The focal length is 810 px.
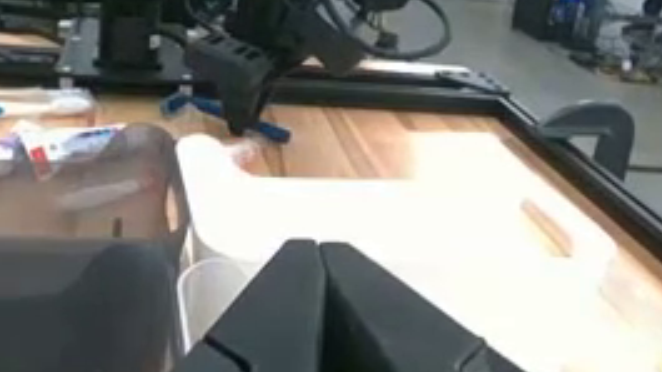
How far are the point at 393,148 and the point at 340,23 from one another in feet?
0.486

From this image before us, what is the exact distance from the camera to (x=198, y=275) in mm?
325

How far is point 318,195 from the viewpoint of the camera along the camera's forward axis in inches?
17.51

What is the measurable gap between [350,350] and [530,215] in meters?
0.429

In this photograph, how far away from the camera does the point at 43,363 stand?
13.47 inches

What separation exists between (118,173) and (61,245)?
137 mm

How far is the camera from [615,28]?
4476 mm

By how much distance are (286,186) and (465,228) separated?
4.18 inches

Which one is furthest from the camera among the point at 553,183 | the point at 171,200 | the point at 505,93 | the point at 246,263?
the point at 505,93

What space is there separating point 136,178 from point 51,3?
1.878 ft

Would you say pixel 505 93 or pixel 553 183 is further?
pixel 505 93

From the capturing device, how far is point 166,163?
0.435 meters

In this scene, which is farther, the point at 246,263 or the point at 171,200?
the point at 171,200

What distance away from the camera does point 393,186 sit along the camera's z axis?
478 millimetres

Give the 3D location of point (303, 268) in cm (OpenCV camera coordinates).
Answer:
(-0.3, 0.9, 9.3)

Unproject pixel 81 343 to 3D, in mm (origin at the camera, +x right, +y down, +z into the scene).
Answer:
(-108, 67, 342)

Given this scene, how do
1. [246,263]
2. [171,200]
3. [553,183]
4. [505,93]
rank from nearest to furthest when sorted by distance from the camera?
1. [246,263]
2. [171,200]
3. [553,183]
4. [505,93]

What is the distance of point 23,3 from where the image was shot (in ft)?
3.106

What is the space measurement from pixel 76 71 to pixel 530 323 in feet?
1.599

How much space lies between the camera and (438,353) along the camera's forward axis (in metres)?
0.072

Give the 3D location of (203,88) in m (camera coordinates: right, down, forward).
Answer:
(-0.120, -0.091, 0.733)

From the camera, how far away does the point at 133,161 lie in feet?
1.480
